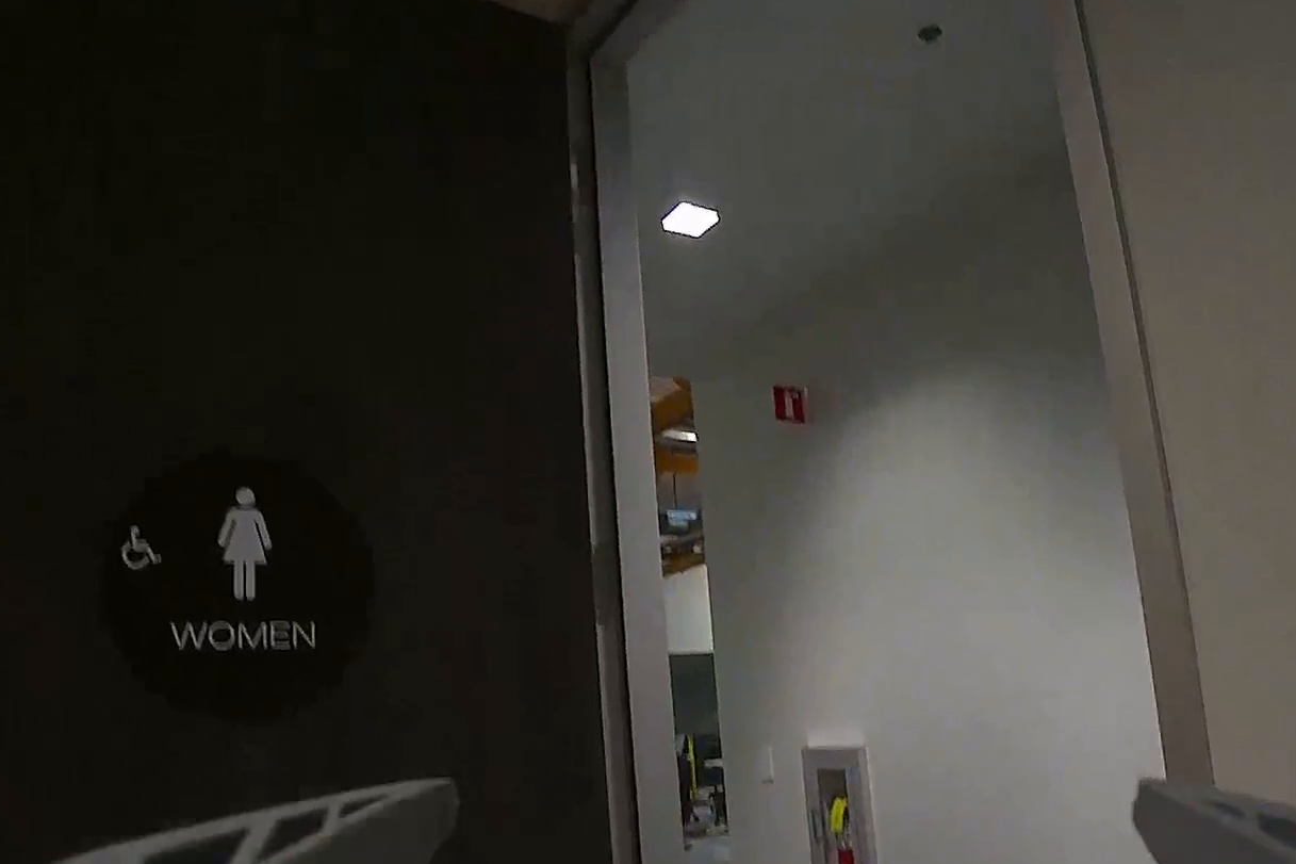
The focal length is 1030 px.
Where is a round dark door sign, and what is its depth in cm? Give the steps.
Pixel: (239, 573)
Edges: (101, 569), (368, 602)
Apparent size = √((368 - 101)² + (602 - 569)²) = 269 px
True size ≈ 29.2 cm
Depth = focal length × true size / apparent size = 1030 × 29.2 / 269 = 111.8 cm
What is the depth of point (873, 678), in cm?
337.5
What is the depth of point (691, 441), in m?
4.372
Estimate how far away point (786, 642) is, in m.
3.778
